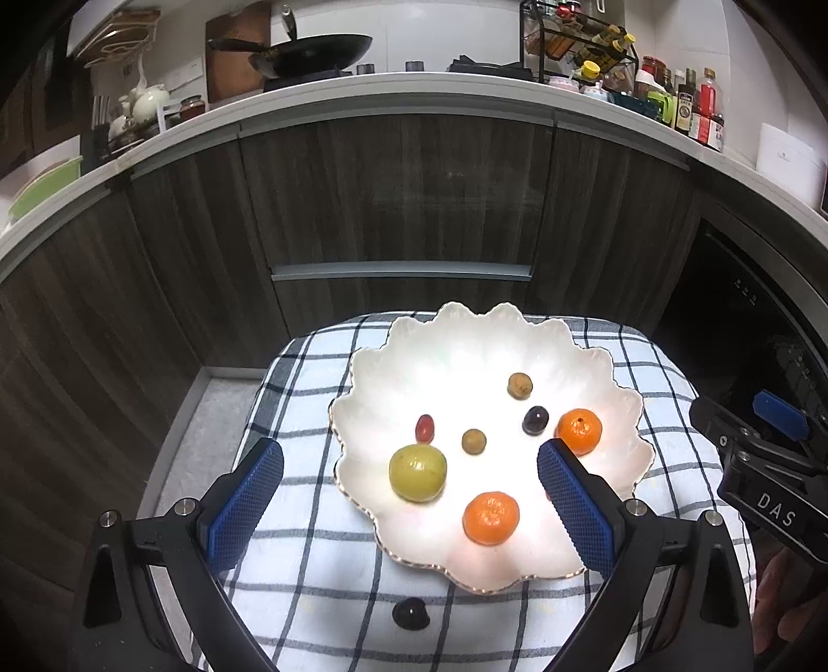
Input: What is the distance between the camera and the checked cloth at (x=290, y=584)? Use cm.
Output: About 20 centimeters
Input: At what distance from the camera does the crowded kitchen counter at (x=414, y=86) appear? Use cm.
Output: About 38 centimeters
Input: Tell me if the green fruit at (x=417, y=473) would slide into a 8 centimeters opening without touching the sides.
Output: Yes
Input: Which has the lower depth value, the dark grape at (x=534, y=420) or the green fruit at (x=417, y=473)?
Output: The green fruit
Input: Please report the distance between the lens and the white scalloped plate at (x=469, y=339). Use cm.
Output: About 35 centimeters
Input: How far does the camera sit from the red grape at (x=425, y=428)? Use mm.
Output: About 291 millimeters
